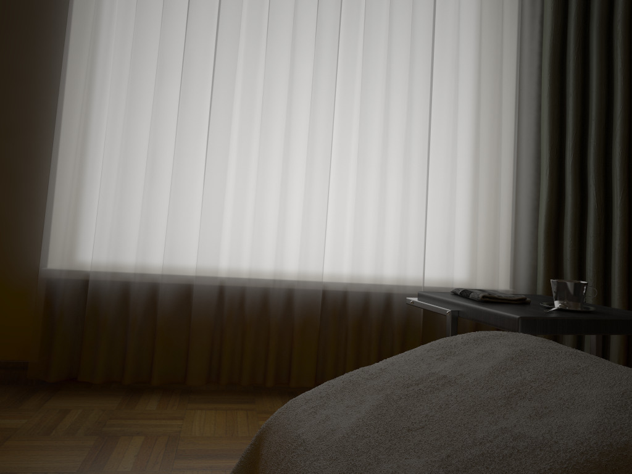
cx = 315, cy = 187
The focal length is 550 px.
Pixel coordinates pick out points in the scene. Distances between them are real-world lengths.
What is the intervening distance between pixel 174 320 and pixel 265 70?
1134 mm

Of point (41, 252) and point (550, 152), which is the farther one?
point (550, 152)

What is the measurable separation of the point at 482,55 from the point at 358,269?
45.9 inches

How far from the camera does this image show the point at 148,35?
7.70ft

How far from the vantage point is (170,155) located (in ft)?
7.63

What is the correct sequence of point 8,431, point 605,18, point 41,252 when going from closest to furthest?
point 8,431 < point 41,252 < point 605,18

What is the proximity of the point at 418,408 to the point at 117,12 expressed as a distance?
2107 mm

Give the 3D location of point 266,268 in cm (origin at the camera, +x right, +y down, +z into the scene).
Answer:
(-21, 35, 235)

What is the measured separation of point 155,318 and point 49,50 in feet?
4.05

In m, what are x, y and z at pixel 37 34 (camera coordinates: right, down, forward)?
(-1.20, -0.66, 2.34)

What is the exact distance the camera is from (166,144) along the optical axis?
7.64ft

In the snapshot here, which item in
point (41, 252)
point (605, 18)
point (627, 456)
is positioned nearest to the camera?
point (627, 456)

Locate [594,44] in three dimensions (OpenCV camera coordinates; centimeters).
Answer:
(122, -63, 238)

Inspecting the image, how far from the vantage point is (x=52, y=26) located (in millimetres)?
2354

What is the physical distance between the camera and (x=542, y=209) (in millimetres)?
2471

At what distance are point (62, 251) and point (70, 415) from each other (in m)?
0.63

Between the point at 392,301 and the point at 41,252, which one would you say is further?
the point at 392,301

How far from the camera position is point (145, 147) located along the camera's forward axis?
231 centimetres

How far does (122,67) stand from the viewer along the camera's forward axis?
2.30 meters

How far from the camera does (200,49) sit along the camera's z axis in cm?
237

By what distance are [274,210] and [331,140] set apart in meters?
0.40

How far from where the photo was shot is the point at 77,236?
2.22 m

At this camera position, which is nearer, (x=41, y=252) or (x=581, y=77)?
(x=41, y=252)
